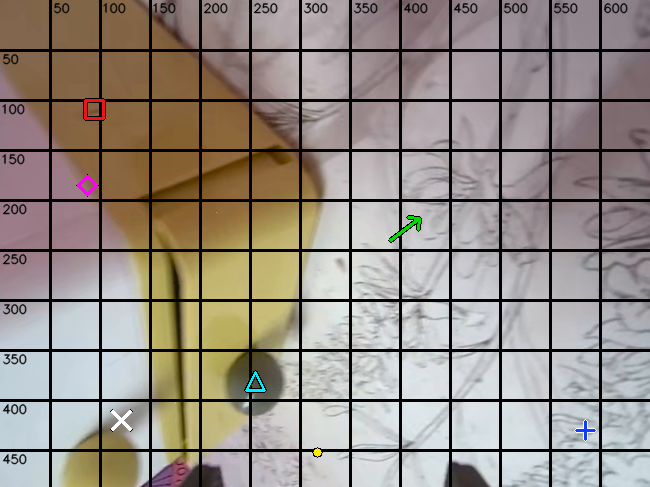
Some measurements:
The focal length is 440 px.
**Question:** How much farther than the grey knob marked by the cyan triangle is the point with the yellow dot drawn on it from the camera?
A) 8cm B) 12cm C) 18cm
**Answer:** A)

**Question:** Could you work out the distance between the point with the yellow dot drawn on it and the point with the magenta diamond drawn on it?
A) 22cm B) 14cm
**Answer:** A)

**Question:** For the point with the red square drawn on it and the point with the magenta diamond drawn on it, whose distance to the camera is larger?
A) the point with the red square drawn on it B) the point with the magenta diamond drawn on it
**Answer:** A)

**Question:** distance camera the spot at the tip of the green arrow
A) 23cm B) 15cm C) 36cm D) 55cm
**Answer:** B)

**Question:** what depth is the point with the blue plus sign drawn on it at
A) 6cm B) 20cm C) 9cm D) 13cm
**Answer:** D)

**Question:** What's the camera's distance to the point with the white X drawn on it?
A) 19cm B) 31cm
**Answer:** A)

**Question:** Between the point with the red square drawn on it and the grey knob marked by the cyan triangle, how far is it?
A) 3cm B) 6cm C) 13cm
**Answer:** C)

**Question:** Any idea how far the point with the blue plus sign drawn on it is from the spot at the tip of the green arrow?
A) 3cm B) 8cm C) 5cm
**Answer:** B)

